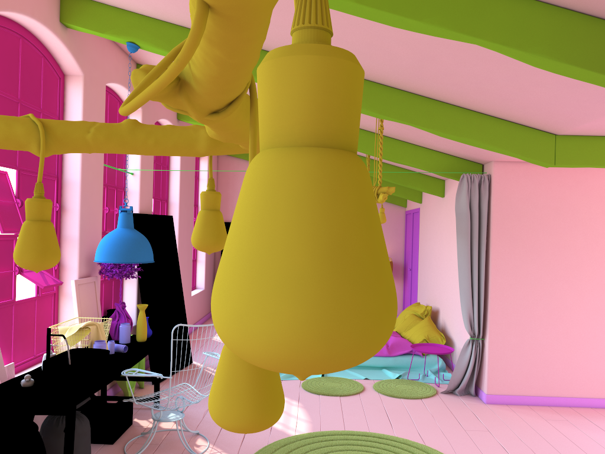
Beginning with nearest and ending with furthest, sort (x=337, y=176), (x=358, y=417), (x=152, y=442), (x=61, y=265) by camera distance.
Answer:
1. (x=337, y=176)
2. (x=152, y=442)
3. (x=61, y=265)
4. (x=358, y=417)

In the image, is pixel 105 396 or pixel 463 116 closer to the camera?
pixel 463 116

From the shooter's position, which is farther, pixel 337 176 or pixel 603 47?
pixel 603 47

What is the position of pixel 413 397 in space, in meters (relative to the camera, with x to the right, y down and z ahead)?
(1.37, 2.02, 6.43)

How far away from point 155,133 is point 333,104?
116 centimetres

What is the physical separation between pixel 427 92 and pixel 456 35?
6.24 ft

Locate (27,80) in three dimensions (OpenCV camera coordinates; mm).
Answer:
(-2435, -1353, 4638)

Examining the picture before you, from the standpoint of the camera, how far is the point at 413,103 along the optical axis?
184 inches

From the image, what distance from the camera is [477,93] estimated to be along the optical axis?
4191 mm

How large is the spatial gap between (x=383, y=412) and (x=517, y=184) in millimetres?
3128

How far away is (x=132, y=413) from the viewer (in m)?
5.34

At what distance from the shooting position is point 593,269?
20.7 feet

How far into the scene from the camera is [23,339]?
4698mm

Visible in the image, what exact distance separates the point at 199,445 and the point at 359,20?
12.8 ft

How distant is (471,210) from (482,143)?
1913 mm

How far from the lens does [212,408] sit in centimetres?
67

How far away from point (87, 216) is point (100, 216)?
0.31 m

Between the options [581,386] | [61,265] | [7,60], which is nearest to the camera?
[7,60]

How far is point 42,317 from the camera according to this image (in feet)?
16.4

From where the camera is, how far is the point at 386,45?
3.79m

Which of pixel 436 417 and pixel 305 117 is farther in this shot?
pixel 436 417

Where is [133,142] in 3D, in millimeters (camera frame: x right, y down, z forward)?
(-427, -228, 1321)

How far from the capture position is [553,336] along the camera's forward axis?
6.31 metres
